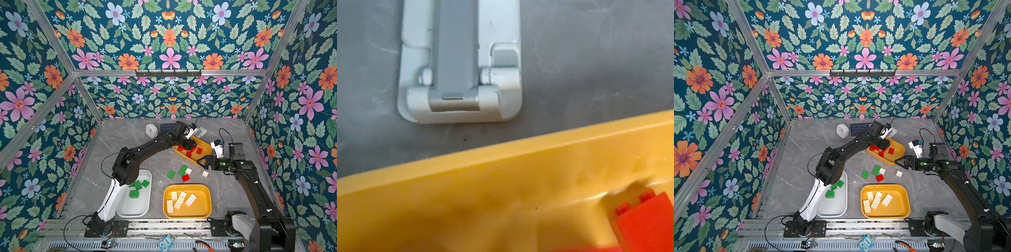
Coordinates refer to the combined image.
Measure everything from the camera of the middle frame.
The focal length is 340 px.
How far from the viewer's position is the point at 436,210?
0.538 feet

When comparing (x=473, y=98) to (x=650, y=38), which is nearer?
(x=473, y=98)

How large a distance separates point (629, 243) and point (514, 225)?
0.061 meters

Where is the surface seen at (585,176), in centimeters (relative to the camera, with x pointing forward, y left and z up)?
(16.5, -3.9, -2.4)

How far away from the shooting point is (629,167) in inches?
6.43

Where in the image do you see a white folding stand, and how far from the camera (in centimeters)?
(459,34), 20.1 centimeters

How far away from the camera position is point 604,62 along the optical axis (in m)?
0.214

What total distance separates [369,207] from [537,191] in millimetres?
68

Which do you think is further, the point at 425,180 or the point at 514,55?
the point at 514,55

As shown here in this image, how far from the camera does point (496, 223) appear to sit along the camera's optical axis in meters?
0.186

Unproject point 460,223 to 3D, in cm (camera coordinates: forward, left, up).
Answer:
(18.3, 2.0, -4.6)

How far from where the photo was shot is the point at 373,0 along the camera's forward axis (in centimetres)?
24.4

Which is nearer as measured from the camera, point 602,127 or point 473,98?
point 602,127

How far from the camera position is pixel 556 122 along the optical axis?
0.204m

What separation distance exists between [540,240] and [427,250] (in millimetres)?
55

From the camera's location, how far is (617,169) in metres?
0.165

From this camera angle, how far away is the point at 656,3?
0.737 ft
